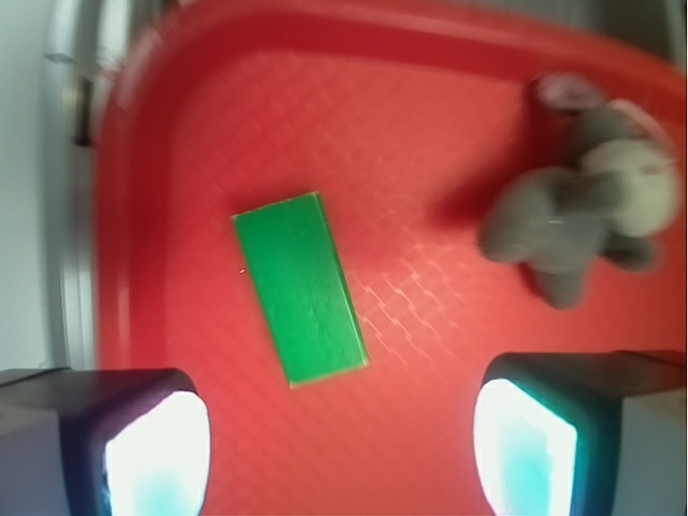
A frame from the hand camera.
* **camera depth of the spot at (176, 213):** 12 cm
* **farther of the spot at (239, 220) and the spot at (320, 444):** the spot at (320, 444)
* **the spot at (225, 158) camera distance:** 12 cm
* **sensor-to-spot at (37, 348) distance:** 13 cm
